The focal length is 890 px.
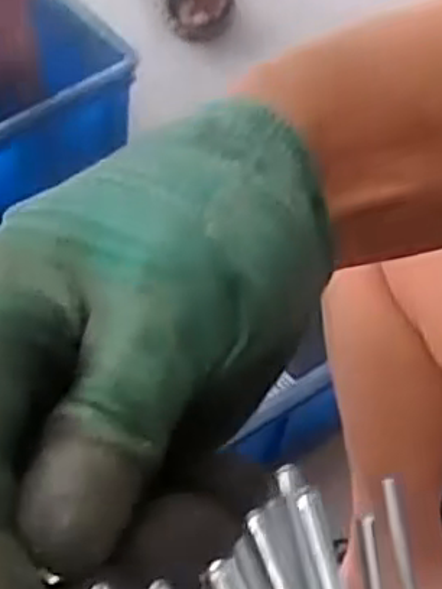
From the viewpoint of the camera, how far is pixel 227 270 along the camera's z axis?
202 millimetres

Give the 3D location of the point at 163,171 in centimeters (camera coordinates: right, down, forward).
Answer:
(-1.4, -2.9, 21.6)

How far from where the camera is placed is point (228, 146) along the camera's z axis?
22.4 cm

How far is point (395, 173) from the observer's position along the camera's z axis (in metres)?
0.272

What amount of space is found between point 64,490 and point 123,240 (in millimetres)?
58

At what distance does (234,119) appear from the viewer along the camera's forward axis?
23.3 cm

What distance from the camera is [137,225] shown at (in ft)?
0.671

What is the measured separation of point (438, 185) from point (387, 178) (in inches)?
0.72

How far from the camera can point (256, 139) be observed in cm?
22.9

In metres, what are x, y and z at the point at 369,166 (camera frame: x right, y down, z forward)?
(0.041, -0.035, 0.267)

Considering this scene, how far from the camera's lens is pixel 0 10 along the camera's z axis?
92.9 cm

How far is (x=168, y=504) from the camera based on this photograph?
0.197m

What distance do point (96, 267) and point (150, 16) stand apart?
1538 mm

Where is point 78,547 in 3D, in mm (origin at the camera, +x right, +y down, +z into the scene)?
(-30, 54, 182)

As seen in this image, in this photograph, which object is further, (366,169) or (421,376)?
(421,376)

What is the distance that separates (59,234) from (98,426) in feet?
0.151

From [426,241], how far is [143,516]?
15.0 cm

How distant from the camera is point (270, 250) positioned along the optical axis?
8.29 inches

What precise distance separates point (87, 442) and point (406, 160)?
5.38 inches
